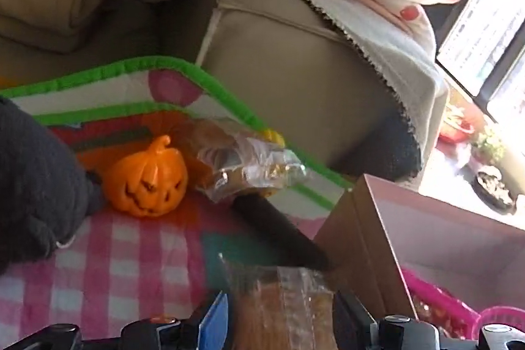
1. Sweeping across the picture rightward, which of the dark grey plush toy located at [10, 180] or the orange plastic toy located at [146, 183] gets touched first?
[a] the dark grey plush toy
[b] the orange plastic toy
[a] the dark grey plush toy
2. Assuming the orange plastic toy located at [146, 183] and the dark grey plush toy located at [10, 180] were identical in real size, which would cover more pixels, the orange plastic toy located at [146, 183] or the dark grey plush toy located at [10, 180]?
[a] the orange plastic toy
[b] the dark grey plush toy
[b] the dark grey plush toy
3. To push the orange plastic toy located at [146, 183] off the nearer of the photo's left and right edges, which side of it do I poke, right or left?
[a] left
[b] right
[b] right
